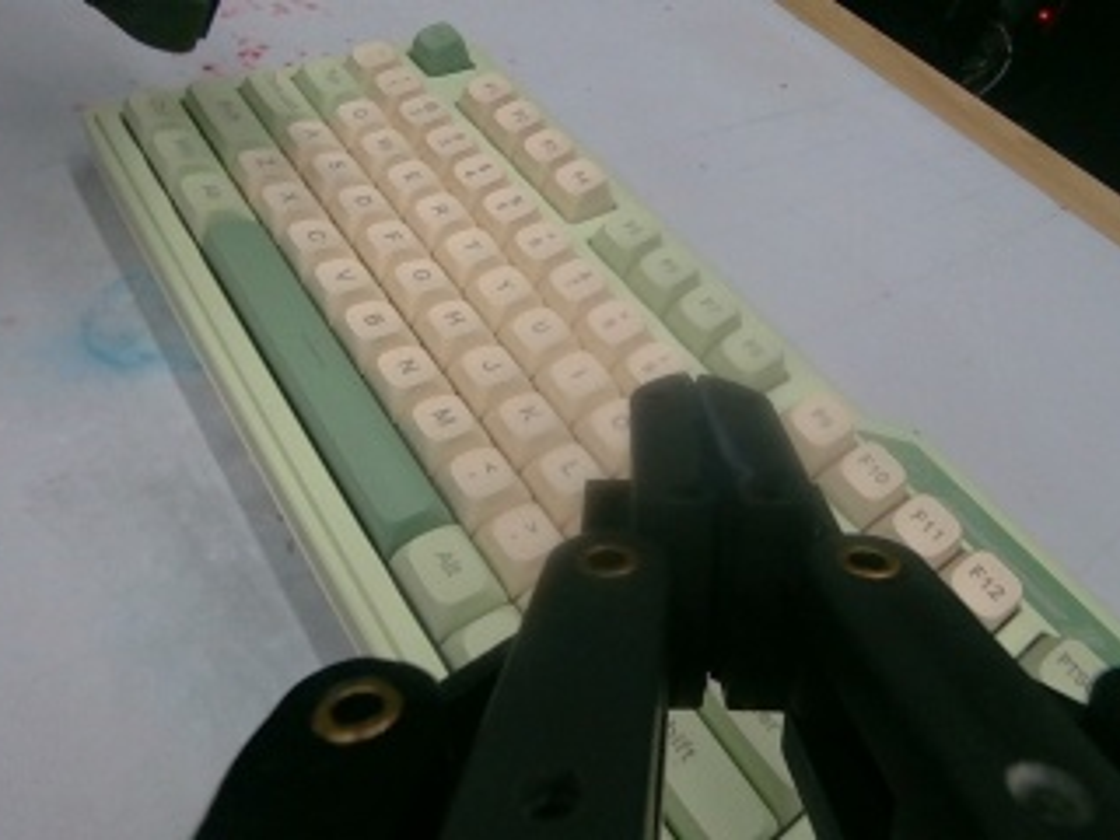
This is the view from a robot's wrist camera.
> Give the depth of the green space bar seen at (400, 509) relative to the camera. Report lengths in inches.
~6.8 inches
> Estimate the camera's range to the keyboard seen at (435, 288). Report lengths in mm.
~215 millimetres
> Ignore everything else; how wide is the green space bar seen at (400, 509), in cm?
~1.6 centimetres
